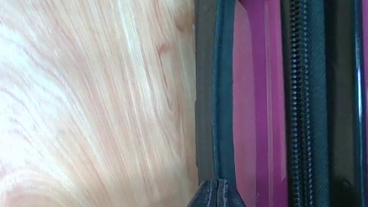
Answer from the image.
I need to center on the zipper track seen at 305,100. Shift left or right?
right
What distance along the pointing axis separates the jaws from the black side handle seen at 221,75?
3.8cm
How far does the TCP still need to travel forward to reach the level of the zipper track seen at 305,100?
2.8cm
